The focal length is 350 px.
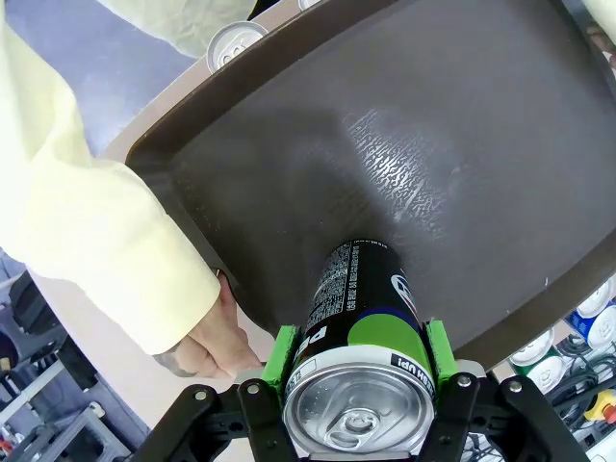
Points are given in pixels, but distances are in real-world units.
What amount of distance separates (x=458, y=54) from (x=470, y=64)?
0.43 inches

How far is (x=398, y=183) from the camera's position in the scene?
0.23 metres

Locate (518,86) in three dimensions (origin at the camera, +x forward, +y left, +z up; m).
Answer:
(0.205, -0.154, 0.108)

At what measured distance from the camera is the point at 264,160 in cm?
23.9

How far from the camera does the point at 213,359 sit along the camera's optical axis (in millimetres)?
214

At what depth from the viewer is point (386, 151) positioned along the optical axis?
0.23 metres

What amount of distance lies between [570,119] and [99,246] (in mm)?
335

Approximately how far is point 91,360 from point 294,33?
58.8cm

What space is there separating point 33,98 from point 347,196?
229 mm

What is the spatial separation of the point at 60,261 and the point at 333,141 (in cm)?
19.0

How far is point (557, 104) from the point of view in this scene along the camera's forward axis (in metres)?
0.20

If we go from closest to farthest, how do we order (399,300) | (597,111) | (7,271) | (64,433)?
(399,300), (597,111), (64,433), (7,271)

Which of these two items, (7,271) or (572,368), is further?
(7,271)

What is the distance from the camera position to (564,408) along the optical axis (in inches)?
21.52

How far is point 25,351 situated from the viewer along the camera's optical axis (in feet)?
3.95

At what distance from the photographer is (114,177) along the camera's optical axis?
17.7 cm

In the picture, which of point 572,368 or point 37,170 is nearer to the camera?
point 37,170

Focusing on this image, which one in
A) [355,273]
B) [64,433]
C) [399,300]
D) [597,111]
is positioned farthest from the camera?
[64,433]

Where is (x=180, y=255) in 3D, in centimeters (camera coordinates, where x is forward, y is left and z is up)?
(19.6, 7.4, -1.2)

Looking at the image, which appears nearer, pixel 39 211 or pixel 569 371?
pixel 39 211

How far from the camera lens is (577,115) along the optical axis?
0.664ft

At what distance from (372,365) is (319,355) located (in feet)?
0.06

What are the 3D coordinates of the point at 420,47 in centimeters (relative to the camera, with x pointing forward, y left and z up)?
(20.8, -7.8, 12.9)
